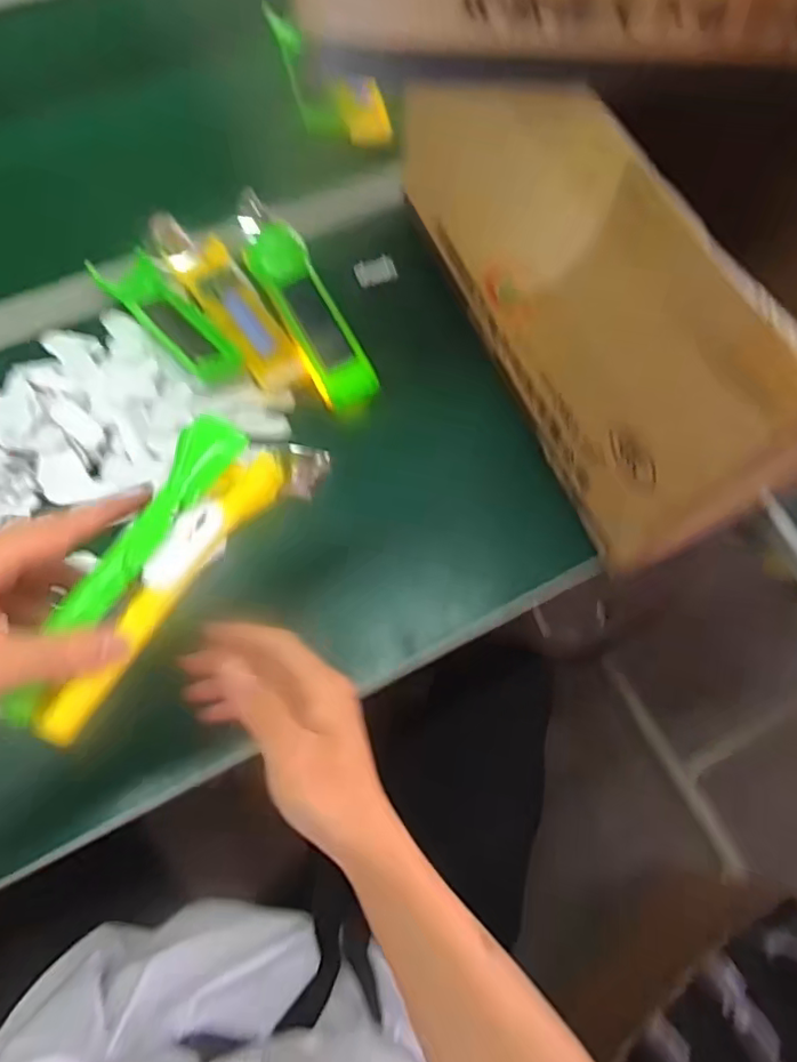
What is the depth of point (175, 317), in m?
0.535
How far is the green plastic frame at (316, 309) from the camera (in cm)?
54.0
